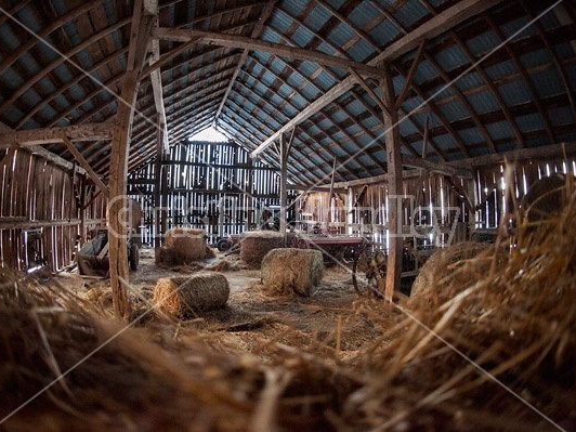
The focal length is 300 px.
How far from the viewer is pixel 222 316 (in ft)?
14.5

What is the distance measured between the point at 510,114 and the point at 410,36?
3.16 m

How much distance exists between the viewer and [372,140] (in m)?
9.59

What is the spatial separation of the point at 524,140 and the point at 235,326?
7.45 meters

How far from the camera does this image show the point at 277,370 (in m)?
0.56

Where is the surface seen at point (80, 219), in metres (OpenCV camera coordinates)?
(-6.86, 0.11, 9.46)

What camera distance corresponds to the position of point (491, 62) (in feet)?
19.4

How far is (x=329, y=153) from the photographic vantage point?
12.2 m

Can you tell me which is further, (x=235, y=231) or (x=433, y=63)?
(x=235, y=231)

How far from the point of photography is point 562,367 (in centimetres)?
70

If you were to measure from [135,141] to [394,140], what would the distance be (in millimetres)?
9650

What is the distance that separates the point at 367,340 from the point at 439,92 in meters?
5.79

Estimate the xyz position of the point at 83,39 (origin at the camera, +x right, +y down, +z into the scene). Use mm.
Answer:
(-3334, -2878, 4678)

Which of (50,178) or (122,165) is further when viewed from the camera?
(50,178)

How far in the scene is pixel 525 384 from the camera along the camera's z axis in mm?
665

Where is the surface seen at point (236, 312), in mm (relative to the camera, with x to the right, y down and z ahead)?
(-824, 1531, 4662)

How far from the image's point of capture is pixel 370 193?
40.8 ft

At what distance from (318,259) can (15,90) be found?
6110mm

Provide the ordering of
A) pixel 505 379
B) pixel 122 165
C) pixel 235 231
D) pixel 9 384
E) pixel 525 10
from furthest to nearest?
pixel 235 231 > pixel 525 10 > pixel 122 165 > pixel 505 379 > pixel 9 384

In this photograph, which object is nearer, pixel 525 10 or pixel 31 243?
pixel 525 10

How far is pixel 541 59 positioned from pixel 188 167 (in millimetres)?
14581

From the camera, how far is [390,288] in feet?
15.7

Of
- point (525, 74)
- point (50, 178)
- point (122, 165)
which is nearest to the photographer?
point (122, 165)
